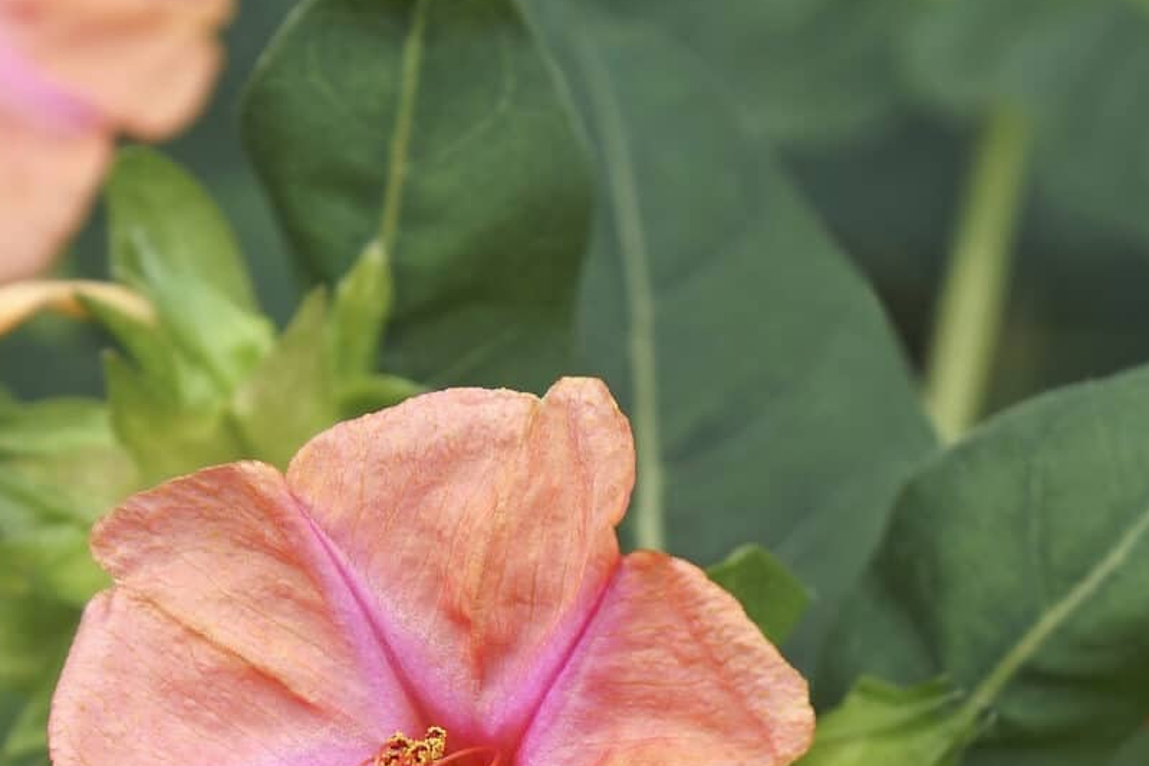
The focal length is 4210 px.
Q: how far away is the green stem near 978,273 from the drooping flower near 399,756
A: Roughly 8.5 cm
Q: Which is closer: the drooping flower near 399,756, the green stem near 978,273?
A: The drooping flower
